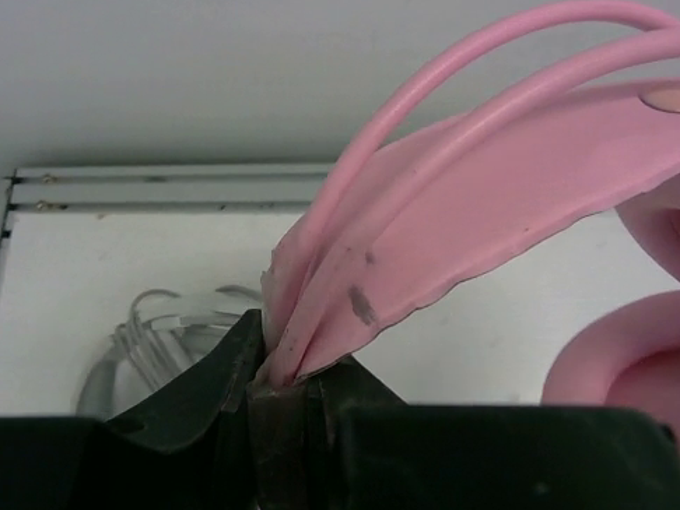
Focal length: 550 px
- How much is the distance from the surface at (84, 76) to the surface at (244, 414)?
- approx 434 millimeters
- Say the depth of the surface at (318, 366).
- 99 millimeters from the camera.
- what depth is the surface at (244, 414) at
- I'd say 95 millimeters.
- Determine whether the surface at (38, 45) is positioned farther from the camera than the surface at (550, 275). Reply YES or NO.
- NO
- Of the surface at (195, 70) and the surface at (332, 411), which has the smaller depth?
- The nearer one is the surface at (332, 411).
